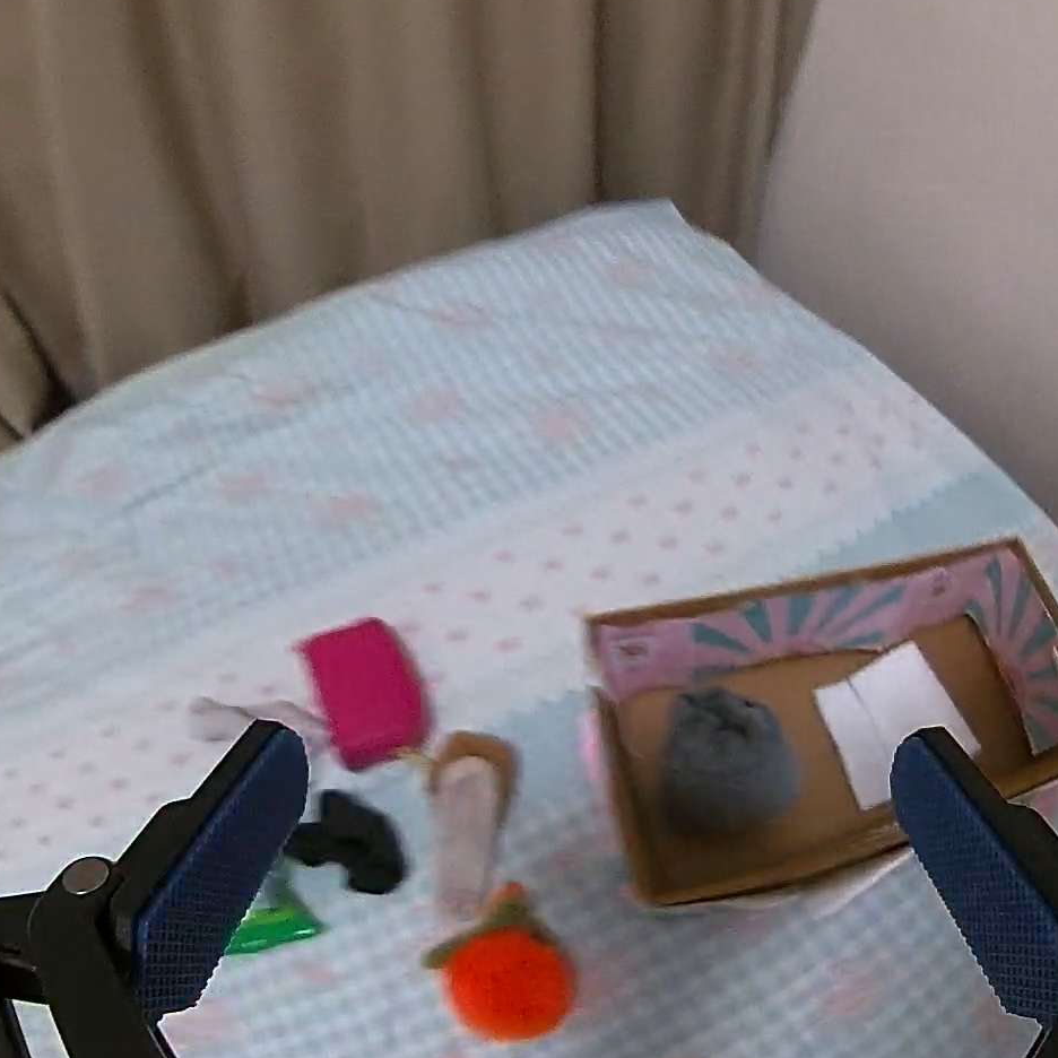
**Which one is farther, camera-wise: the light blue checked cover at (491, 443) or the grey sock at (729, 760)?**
light blue checked cover

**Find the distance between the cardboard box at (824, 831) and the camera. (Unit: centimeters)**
41.9

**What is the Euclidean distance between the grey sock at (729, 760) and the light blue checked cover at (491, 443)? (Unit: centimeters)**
37.3

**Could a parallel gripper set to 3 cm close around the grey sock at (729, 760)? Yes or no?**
no

